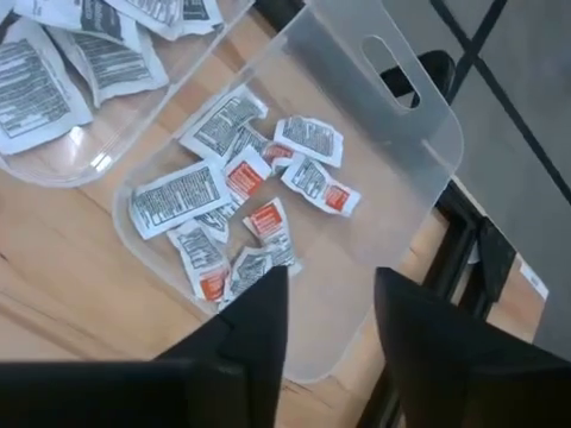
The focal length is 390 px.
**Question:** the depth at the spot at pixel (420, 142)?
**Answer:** approx. 27.5 centimeters

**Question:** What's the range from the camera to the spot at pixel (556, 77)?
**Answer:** approx. 196.8 centimeters

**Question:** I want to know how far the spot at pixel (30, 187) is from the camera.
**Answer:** approx. 20.6 centimeters

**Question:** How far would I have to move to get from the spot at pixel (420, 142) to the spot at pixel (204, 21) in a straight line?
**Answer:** approx. 16.8 centimeters

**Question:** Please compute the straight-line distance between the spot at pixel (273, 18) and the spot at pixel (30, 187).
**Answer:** approx. 18.9 centimeters

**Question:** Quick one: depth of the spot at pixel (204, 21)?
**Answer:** approx. 24.9 centimeters

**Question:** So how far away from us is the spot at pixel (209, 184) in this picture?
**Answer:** approx. 24.4 centimeters

